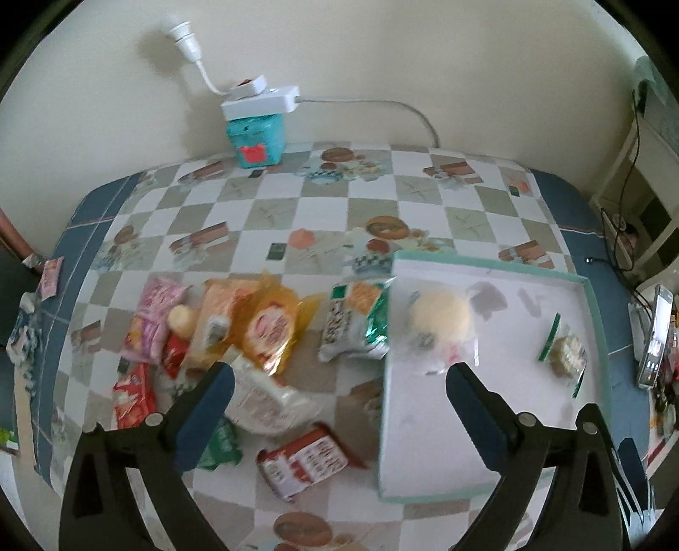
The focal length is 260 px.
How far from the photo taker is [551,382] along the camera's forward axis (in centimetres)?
20.6

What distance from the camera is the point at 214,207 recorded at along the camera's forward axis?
13.43 inches

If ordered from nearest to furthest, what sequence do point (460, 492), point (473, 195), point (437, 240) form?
point (460, 492) → point (437, 240) → point (473, 195)

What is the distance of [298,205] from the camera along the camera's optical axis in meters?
0.332

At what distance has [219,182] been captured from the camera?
37.2 cm

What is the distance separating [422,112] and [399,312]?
0.349 meters

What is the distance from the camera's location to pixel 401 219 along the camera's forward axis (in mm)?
315

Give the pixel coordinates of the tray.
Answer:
(594,305)

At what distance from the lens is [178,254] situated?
0.303 meters

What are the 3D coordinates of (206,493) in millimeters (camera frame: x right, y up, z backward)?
(-127, -196, -170)

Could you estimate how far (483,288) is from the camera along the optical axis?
26.3 centimetres

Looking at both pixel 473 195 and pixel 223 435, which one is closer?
pixel 223 435

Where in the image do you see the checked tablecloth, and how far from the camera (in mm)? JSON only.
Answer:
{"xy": [297, 204], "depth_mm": 333}

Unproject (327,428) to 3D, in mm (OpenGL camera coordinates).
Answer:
(-9, -110, -190)

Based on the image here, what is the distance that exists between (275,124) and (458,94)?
0.302 m

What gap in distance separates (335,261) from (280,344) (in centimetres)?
11.9

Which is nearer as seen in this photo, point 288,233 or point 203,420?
point 203,420

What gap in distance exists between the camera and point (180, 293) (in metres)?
0.248
